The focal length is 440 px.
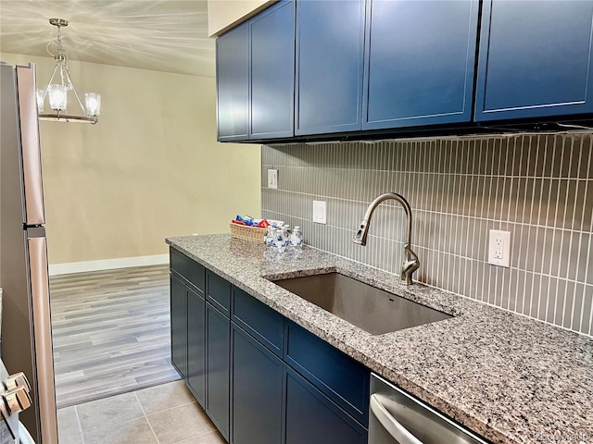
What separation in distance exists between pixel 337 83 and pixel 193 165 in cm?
448

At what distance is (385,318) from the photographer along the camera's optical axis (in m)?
1.81

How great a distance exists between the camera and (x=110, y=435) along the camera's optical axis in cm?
227

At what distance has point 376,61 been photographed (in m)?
1.54

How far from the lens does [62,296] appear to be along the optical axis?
4.41 meters

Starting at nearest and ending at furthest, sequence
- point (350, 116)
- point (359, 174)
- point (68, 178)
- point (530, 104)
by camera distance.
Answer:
point (530, 104) → point (350, 116) → point (359, 174) → point (68, 178)

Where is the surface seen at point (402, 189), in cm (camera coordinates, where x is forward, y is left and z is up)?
(191, -46, 14)

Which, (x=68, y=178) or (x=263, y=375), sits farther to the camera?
(x=68, y=178)

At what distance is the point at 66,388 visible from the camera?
2.70 m

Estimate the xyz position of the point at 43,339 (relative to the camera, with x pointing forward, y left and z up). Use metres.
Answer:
(1.49, 0.86, -0.40)

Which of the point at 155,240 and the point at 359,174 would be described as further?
the point at 155,240

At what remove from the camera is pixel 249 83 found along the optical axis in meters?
2.45

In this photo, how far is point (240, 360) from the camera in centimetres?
193

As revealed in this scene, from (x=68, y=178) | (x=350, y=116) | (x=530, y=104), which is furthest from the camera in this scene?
(x=68, y=178)

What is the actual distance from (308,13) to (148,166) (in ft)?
13.8

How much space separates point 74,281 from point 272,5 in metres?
4.06

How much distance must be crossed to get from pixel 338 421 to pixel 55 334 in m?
3.02

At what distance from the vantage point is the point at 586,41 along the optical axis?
3.23 ft

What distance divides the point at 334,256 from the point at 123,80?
14.0ft

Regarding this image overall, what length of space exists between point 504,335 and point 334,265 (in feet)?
3.10

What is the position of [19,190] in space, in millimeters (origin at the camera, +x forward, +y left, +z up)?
(1398, 883, 102)

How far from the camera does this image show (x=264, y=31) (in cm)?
225

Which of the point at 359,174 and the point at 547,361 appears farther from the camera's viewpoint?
the point at 359,174
